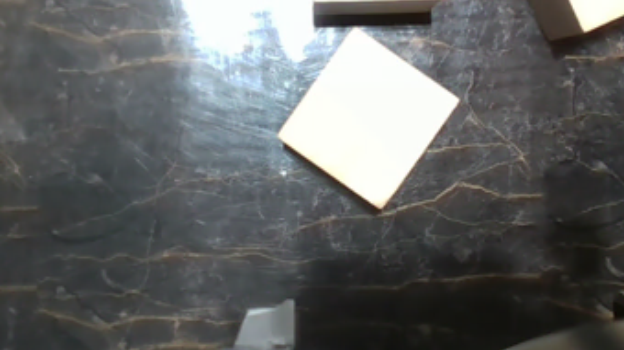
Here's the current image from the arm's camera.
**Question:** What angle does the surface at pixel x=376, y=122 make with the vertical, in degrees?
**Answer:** ~84 deg

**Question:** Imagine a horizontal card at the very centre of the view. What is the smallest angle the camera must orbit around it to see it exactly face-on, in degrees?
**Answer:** ~5 deg

